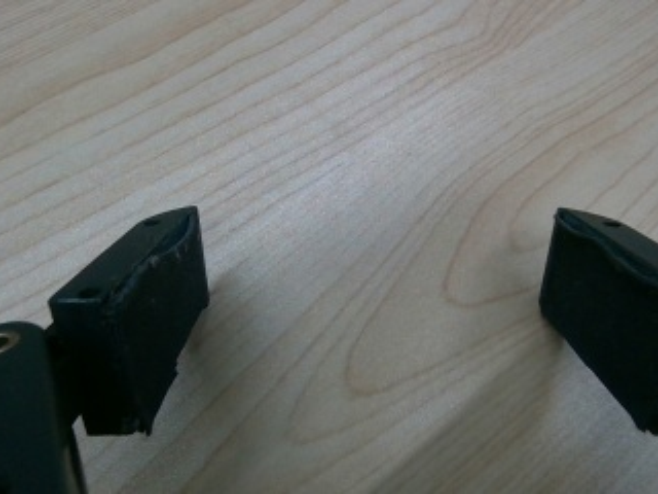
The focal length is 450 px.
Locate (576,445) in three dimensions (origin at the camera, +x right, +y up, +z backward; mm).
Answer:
(49, -39, -86)

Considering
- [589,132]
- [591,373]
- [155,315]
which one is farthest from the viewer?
[589,132]

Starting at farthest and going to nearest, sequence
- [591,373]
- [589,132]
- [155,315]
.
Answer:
1. [589,132]
2. [591,373]
3. [155,315]

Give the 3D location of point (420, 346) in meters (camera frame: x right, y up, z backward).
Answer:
(0.020, -0.021, -0.096)

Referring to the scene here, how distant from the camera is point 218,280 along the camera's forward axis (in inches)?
4.07

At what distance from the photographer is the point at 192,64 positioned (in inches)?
5.22

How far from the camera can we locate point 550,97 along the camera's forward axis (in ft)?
0.407

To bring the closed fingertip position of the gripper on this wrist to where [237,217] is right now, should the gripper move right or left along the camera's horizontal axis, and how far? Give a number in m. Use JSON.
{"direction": "left", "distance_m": 0.036}

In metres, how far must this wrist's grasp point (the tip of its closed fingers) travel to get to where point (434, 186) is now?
0.022

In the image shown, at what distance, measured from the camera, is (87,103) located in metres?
0.127

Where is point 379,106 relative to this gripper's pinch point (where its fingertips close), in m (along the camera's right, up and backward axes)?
(0.001, 0.041, -0.013)

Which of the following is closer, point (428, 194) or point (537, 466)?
point (537, 466)

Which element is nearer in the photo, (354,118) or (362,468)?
(362,468)

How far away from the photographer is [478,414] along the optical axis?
89 mm

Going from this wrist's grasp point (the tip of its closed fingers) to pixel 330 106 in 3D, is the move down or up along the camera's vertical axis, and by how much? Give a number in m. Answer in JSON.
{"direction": "up", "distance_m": 0.041}

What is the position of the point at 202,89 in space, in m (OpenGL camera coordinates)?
(-0.036, 0.045, -0.128)

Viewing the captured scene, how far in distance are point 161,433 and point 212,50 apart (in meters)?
0.106

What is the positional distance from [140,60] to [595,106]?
132 mm

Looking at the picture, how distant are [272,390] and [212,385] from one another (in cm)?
1.3

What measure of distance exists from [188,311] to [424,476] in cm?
5.5

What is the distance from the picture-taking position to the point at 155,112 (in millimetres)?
125

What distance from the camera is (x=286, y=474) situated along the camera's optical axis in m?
0.086

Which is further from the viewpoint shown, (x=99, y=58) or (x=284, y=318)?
(x=99, y=58)

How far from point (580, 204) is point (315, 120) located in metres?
0.072

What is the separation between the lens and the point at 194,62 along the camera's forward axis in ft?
0.436

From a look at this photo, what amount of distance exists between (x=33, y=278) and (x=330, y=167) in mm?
75

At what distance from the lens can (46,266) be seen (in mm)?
106
